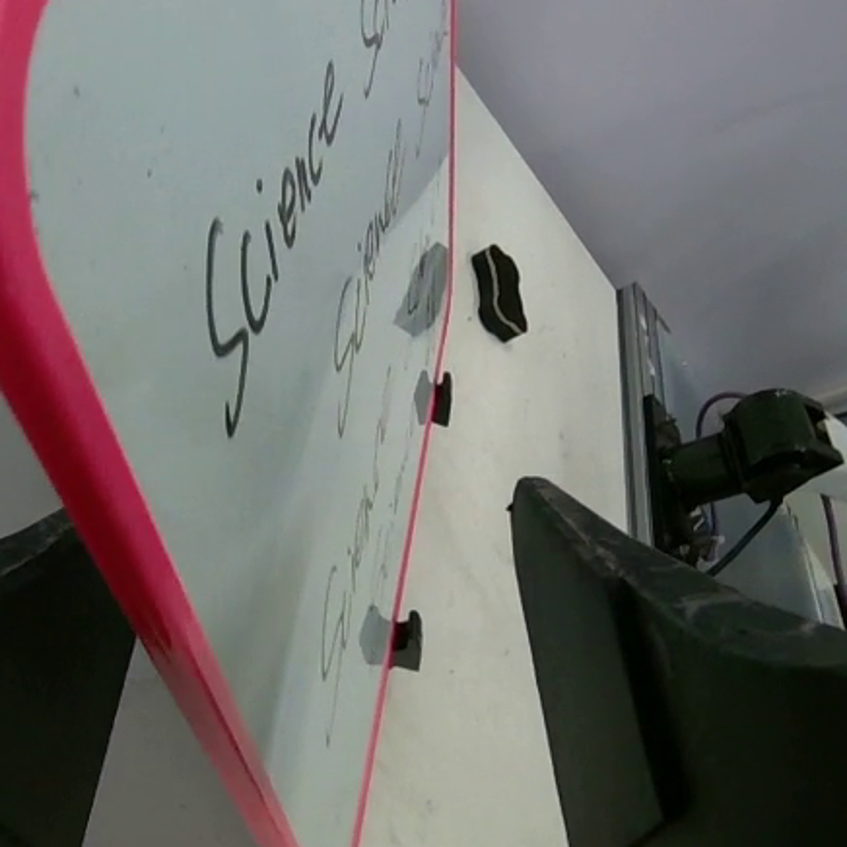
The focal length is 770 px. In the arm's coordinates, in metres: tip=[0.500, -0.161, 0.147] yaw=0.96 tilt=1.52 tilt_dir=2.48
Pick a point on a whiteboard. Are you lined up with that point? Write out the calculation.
Whiteboard: at (185, 135)
Going straight down, the gripper lands at: (307, 502)
Error right in the image ≈ -0.065 m
Error up in the image ≈ 0.008 m
Image right, in the arm's axes = (cos(yaw), sin(yaw)) = (cos(0.96), sin(0.96)) = (0.574, 0.819)
Image up, in the arm's axes = (-sin(yaw), cos(yaw)) = (-0.819, 0.574)
Move = error right × image right + error up × image up = -0.065 × (0.574, 0.819) + 0.008 × (-0.819, 0.574) = (-0.044, -0.049) m
New position = tip + move = (0.500, -0.161) + (-0.044, -0.049) = (0.456, -0.210) m
Distance to move = √((-0.044)² + (-0.049)²) = 0.066 m
Lined up (within 0.02 m)? 0.066 ≥ 0.02, so no
